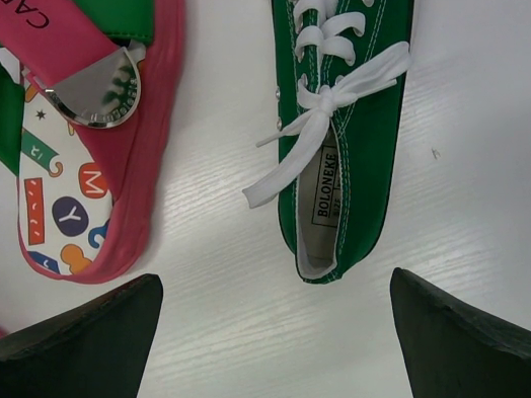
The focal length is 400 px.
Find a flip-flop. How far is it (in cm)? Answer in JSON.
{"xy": [87, 118], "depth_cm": 20.9}
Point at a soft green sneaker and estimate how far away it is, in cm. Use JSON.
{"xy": [342, 32], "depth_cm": 19.7}
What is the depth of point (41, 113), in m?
0.250
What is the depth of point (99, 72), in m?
0.211
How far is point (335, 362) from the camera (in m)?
0.290
